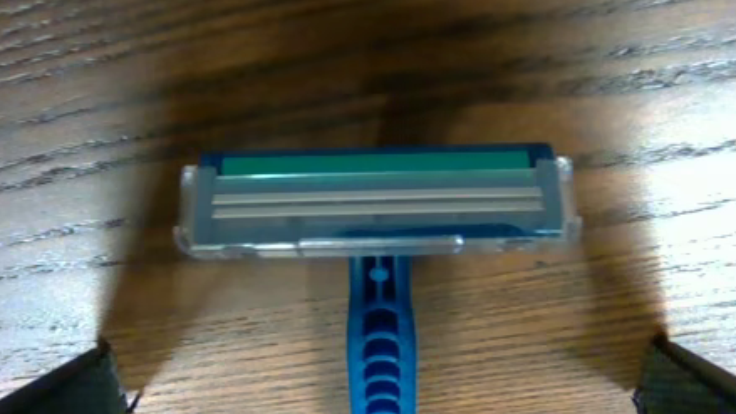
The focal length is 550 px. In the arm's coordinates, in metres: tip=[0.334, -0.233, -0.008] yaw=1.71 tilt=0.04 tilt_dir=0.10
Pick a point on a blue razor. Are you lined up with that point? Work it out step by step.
Blue razor: pixel (376, 207)
Going straight down, the gripper lands at: (382, 374)
Gap right in the image ≈ -0.001 m
Gap up in the image ≈ 0.044 m
Image right, in the arm's axes = (cos(yaw), sin(yaw)) = (cos(1.71), sin(1.71)) = (-0.139, 0.990)
Image up, in the arm's axes = (-sin(yaw), cos(yaw)) = (-0.990, -0.139)
Move = gap right × image right + gap up × image up = -0.001 × (-0.139, 0.990) + 0.044 × (-0.990, -0.139) = (-0.043, -0.007) m
Target = tip + move = (0.334, -0.233) + (-0.043, -0.007) = (0.291, -0.240) m
Length of the move = √((-0.043)² + (-0.007)²) = 0.044 m
Lined up (within 0.02 m)? 0.044 ≥ 0.02, so no
